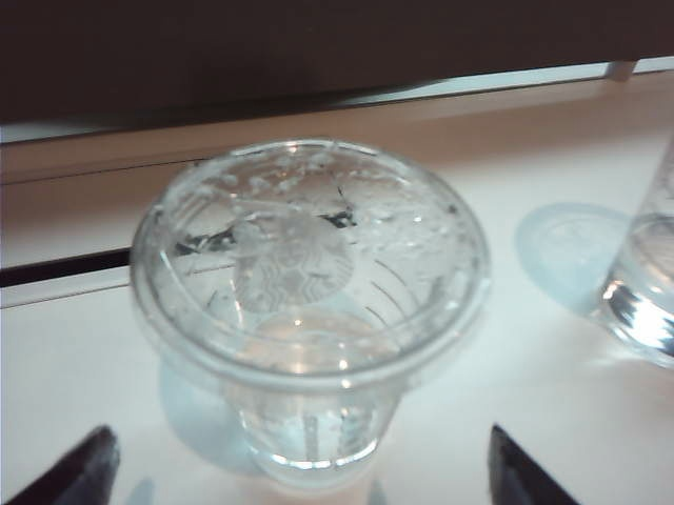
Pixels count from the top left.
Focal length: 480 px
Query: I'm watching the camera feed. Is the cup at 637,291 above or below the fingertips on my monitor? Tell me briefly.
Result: In the 2D image, the cup at 637,291 is above the fingertips.
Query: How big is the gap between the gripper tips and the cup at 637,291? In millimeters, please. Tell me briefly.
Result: The cup at 637,291 is 196 millimeters away.
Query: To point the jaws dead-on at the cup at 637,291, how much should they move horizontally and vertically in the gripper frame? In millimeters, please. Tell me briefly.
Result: The gripper should go 145 millimeters right and 45 millimeters down.
